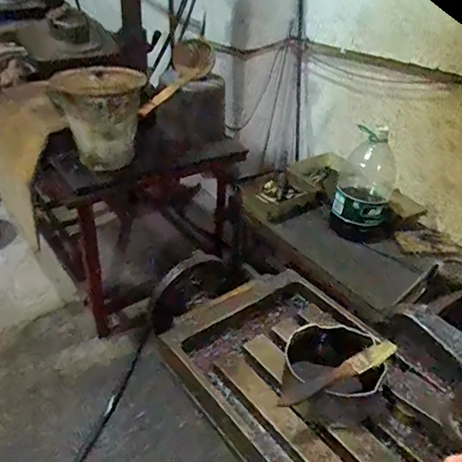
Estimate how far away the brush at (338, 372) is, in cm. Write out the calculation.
Edge pixels: (277, 405), (396, 345)
Real size parallel to the image plane: about 13.9 cm
Size in the image = sqrt((396 - 277)^2 + (405 - 345)^2) = 133 px
Focal length: about 460 px
Depth = focal length * real size / size in the image = 460 * 13.9 / 133 = 48.1 cm
